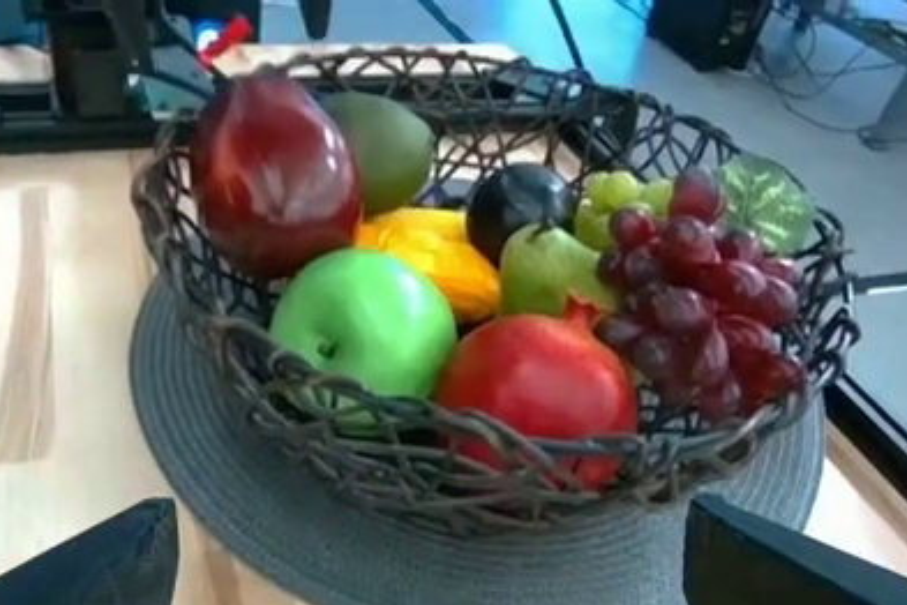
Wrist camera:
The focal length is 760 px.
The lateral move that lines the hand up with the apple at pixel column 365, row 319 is 0.014 meters to the left.
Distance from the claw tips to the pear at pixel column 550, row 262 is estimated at 0.231 meters.
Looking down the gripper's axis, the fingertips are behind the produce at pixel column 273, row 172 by 0.235 meters.
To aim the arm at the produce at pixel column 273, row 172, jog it 0.053 meters to the left and 0.038 meters up.
